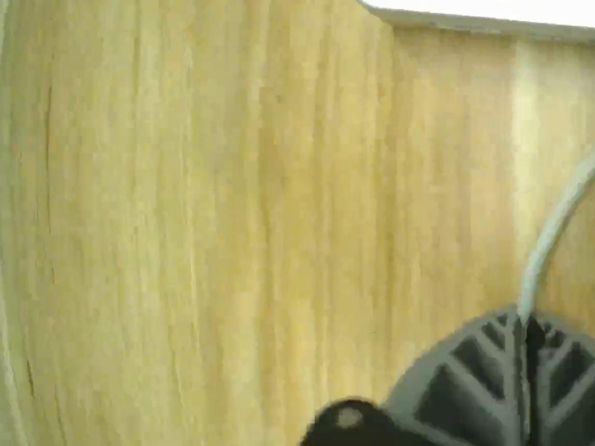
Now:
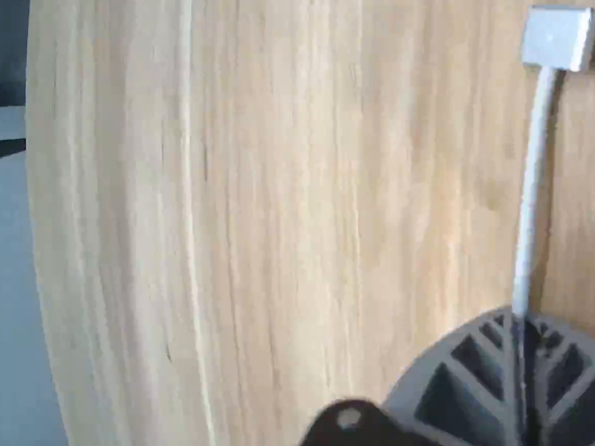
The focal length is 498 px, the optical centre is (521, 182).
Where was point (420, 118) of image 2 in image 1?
[266, 371]
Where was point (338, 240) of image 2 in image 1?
out of view
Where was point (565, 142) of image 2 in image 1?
hidden
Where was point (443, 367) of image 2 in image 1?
on the gripper
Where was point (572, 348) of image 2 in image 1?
on the gripper
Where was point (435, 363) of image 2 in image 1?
on the gripper
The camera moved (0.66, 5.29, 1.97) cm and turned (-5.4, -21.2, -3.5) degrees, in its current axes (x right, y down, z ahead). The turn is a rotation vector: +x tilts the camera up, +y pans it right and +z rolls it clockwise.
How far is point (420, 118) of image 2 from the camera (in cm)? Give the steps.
In image 1: (266, 371)
Lens distortion: too large to triangulate
Estimated depth: about 13.1 cm
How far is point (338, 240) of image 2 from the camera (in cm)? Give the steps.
In image 1: out of view, so can't triangulate
Estimated depth: about 15.0 cm
